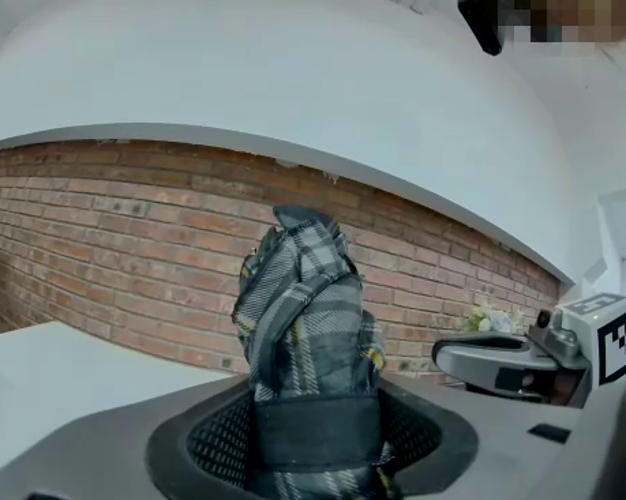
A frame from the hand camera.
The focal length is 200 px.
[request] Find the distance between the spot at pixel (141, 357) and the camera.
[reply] Around 50.4 centimeters.
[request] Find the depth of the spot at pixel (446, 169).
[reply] Somewhere near 63.3 centimeters.
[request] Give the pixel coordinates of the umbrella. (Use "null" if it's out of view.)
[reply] (308, 337)
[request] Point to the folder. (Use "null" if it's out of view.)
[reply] null
